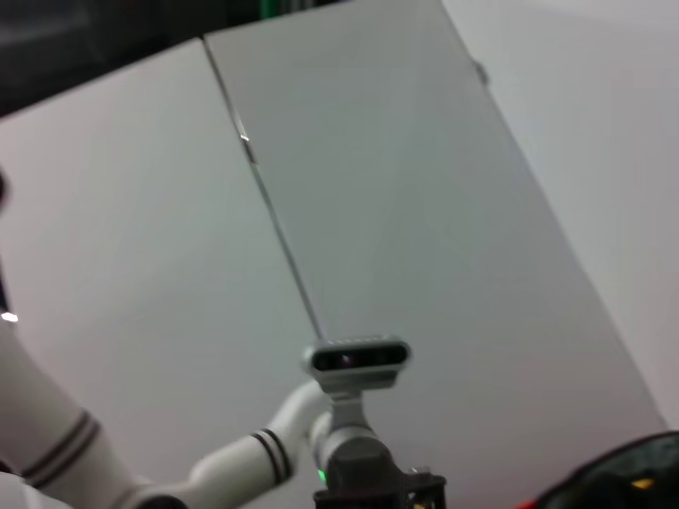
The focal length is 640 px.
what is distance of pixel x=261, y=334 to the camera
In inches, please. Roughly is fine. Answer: roughly 35 inches
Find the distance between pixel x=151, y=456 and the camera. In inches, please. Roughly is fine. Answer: roughly 33 inches
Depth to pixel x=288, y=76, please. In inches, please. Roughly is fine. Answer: roughly 41 inches
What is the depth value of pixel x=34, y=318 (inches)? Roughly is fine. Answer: roughly 35 inches
